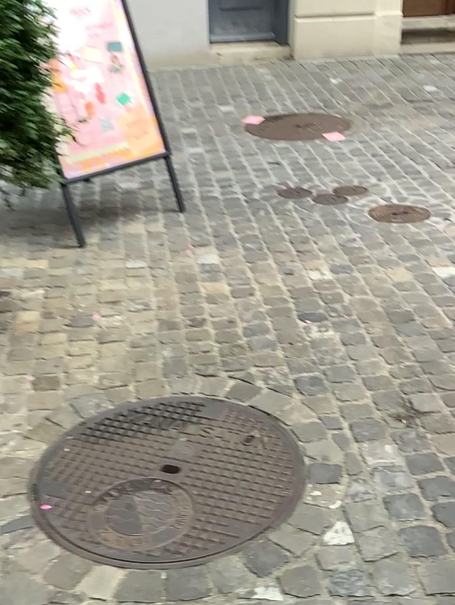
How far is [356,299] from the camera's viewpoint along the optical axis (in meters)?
3.27

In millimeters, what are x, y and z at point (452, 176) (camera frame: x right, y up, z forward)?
(1238, 694, 4619)

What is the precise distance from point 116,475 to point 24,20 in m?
1.36

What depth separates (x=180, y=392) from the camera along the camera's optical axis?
2.73 meters

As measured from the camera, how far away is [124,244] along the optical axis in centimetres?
393

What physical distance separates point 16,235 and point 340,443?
7.34 ft

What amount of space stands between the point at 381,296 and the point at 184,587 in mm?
1640

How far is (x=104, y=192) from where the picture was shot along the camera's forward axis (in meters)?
4.55

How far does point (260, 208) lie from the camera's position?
14.1 ft

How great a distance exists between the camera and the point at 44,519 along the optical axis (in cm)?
217

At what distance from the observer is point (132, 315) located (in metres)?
3.24

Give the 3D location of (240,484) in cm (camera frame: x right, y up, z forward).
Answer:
(4, -48, 230)

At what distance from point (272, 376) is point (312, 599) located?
98 centimetres

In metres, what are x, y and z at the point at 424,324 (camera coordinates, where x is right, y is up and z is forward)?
(0.71, -0.08, 3.07)

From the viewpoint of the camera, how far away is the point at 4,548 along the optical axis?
2.09 m

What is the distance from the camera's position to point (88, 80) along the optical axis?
3.73m
